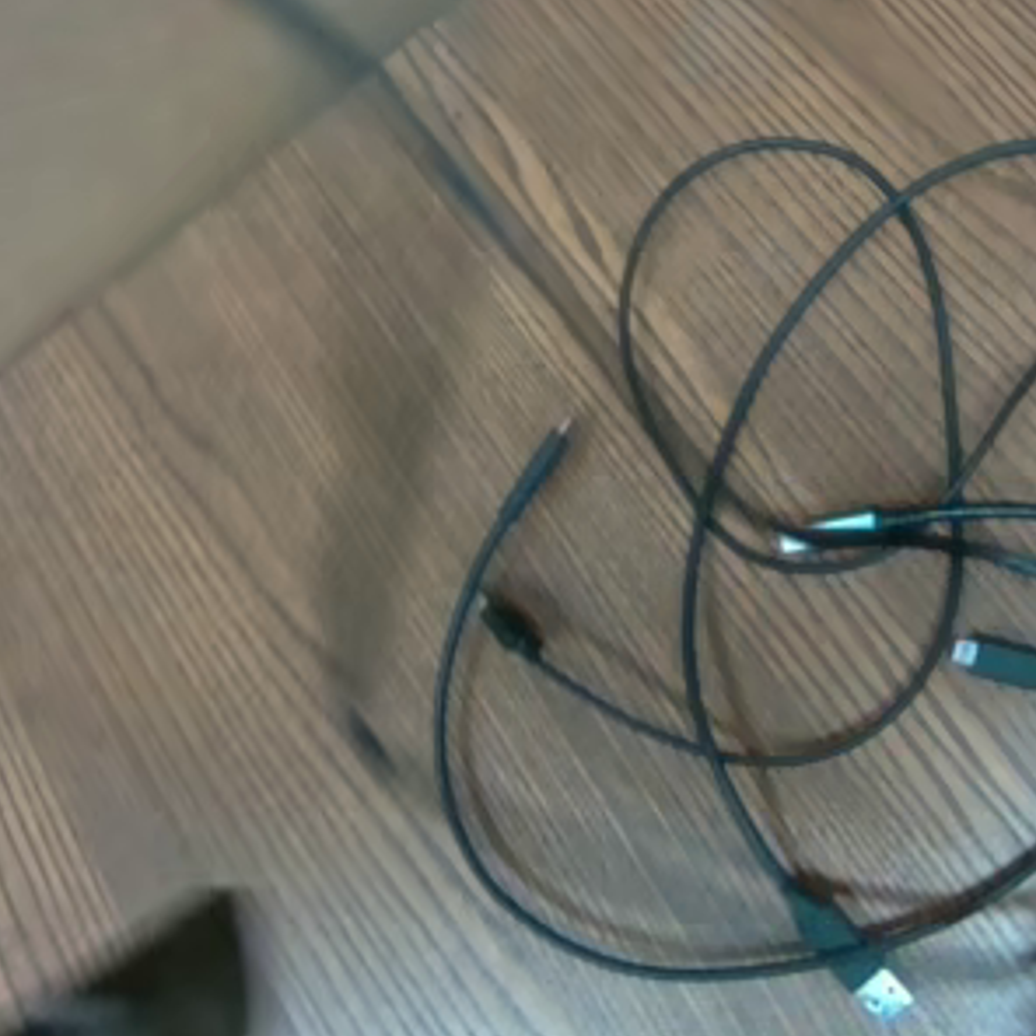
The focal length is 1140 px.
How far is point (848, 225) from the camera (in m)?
0.389
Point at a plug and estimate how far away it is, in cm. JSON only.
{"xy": [824, 929], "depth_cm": 34.5}
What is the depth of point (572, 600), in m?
0.386
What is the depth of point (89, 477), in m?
0.438
